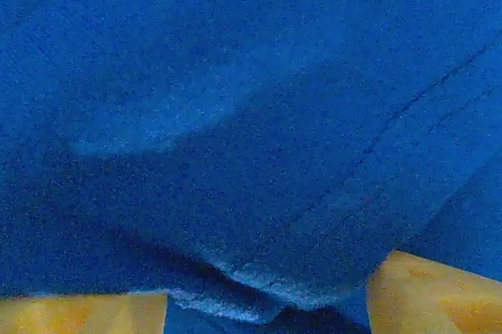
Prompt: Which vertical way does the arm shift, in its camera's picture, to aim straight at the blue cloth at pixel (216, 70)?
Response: up

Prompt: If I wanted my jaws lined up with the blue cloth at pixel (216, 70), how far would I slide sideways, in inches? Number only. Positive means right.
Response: -0.3

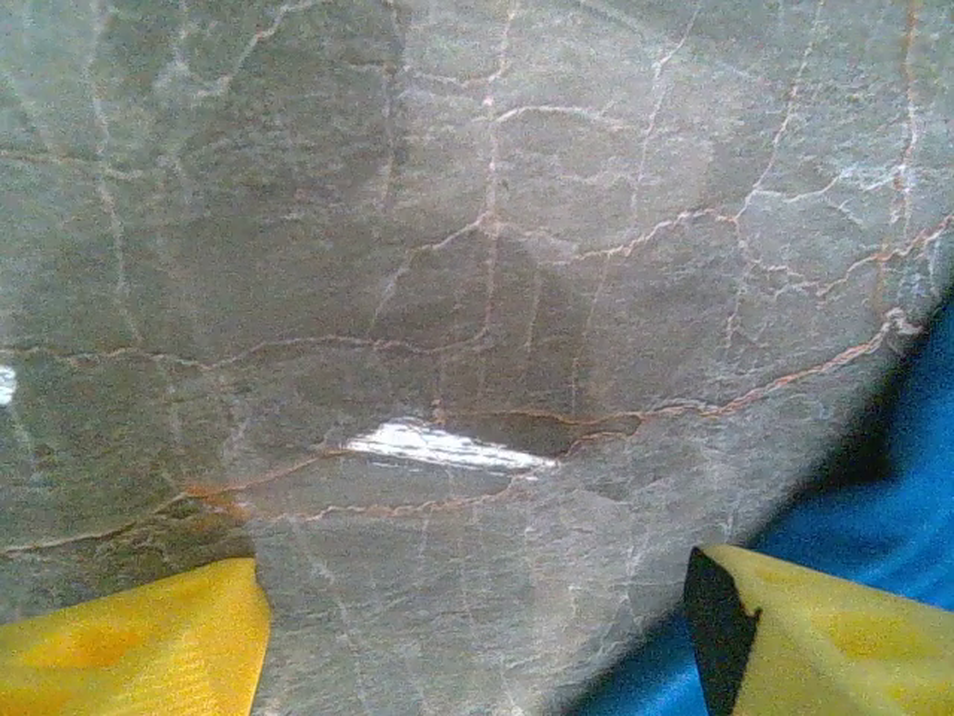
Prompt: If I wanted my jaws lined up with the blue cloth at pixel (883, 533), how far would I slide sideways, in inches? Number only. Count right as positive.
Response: +3.2

